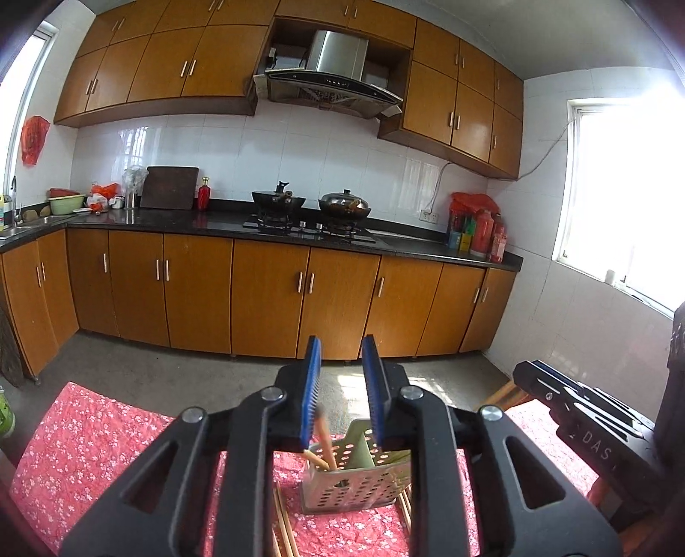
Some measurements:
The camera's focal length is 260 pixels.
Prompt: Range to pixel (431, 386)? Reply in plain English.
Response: 1.5 m or so.

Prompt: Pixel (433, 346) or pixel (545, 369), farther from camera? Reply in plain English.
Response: It would be pixel (433, 346).

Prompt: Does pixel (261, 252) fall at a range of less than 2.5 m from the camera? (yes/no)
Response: yes

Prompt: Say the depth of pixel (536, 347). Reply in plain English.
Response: Around 1.5 m.

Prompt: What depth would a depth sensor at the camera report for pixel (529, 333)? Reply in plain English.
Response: Close to 1.5 m.

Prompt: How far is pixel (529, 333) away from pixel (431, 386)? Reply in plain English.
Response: approx 0.8 m

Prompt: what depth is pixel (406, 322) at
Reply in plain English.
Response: 1.6 m from the camera.

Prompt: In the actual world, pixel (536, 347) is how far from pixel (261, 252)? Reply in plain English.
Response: Around 1.9 m, point to point.

